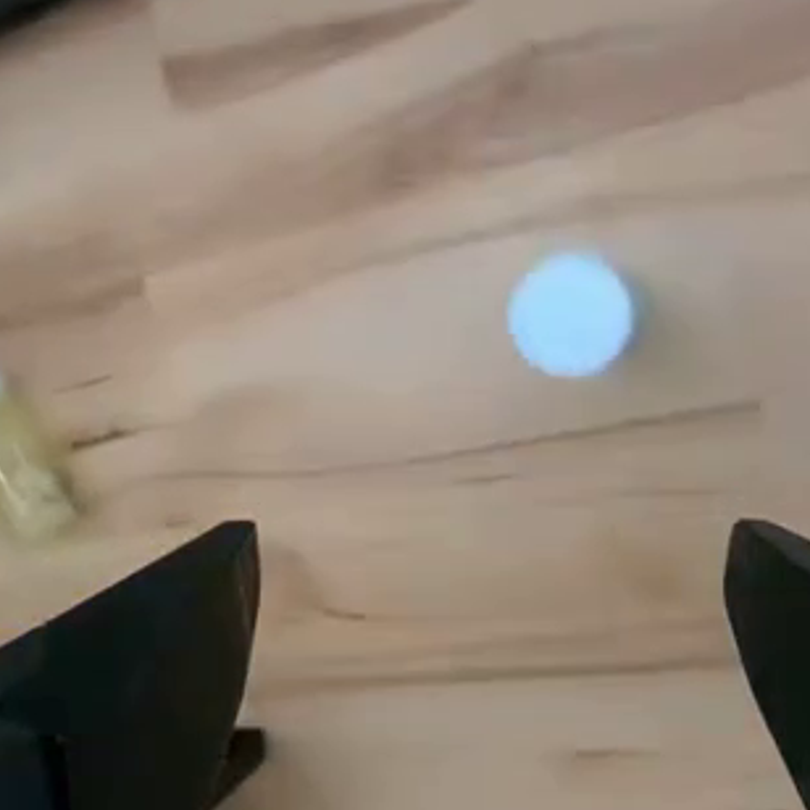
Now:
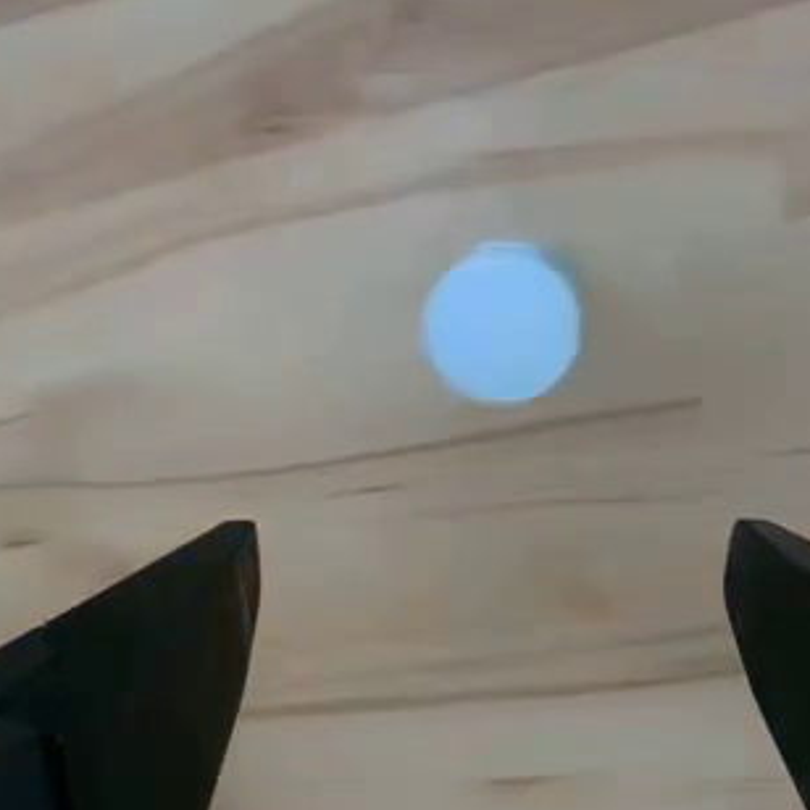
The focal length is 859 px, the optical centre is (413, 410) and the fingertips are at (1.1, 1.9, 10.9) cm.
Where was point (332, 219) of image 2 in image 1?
[446, 255]
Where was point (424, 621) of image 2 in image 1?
[515, 600]
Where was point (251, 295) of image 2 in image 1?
[377, 318]
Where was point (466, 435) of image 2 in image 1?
[551, 434]
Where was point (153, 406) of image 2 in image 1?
[294, 410]
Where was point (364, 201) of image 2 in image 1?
[472, 239]
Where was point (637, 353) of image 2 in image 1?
[700, 362]
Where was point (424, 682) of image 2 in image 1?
[514, 657]
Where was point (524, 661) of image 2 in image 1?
[605, 639]
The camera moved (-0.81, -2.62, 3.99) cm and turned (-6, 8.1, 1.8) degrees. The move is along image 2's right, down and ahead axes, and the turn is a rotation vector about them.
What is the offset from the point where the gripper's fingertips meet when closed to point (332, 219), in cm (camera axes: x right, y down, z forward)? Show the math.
In image 1: (446, 255)
Lens distortion: small
Corrected for the turn = (446, 255) rotated by (6, -8.1, -1.8) degrees = (317, 160)
Parallax in y = 160 - 219 = -59 px
Pixels from centre = 160 - 410 = -250 px
Depth = (focal length * move down - pixels from centre * move ahead) / parallax = (859 * (-2.62) - (-250) * 3.99) / (-59) = (-2250.58 - (-997.5)) / (-59) = -1253.08 / (-59) = 21.2 cm
Right of the camera = (x - centre x) * depth / focal length = (332 - 413) * 21.2 / 859 = -2.0 cm
Down from the camera = (y - centre y) * depth / focal length = (219 - 410) * 21.2 / 859 = -4.7 cm
Offset = (right, down, depth) - fingertips = (-2.0, -4.7, 21.2) - (1.1, 1.9, 10.9) = (-3.1, -6.6, 10.3) cm
Between the fingers? no
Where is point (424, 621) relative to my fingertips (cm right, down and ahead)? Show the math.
In image 1: (515, 600)
Lens distortion: small
Corrected for the turn = (515, 600) rotated by (6, -8.1, -1.8) degrees = (397, 505)
Parallax in y = 505 - 621 = -116 px
Pixels from centre = 505 - 410 = 95 px
Depth = (focal length * move down - pixels from centre * move ahead) / parallax = (859 * (-2.62) - 95 * 3.99) / (-116) = (-2250.58 - 379.05) / (-116) = -2629.63 / (-116) = 22.7 cm
Right of the camera = (x - centre x) * depth / focal length = (424 - 413) * 22.7 / 859 = 0.3 cm
Down from the camera = (y - centre y) * depth / focal length = (621 - 410) * 22.7 / 859 = 5.6 cm
Offset = (right, down, depth) - fingertips = (0.3, 5.6, 22.7) - (1.1, 1.9, 10.9) = (-0.8, 3.7, 11.8) cm
Between the fingers? no
